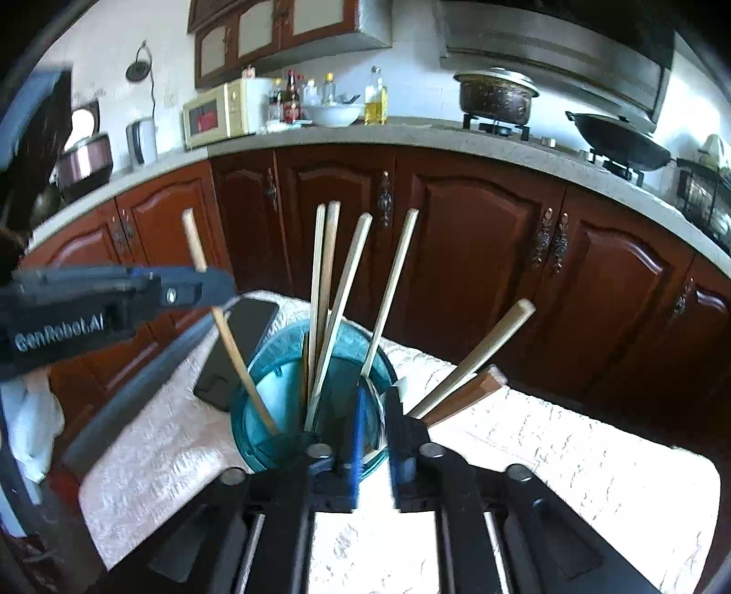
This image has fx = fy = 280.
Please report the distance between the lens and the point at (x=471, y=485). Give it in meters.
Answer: 0.062
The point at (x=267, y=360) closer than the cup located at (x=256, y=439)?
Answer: No.
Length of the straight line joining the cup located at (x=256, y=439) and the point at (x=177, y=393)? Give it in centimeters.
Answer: 22.3
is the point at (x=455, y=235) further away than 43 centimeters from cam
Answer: Yes.
